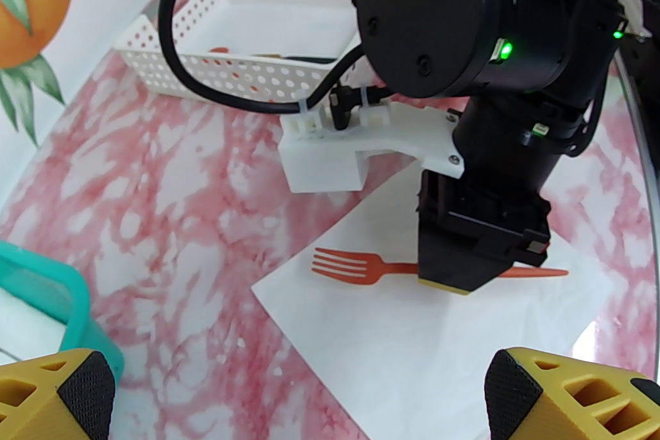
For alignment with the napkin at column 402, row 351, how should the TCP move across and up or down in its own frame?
0.082 meters to the right; 0.150 meters down

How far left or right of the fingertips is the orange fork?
0.051 meters to the right

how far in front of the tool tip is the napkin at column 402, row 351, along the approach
approximately 0.118 meters

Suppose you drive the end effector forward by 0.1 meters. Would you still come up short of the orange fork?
yes

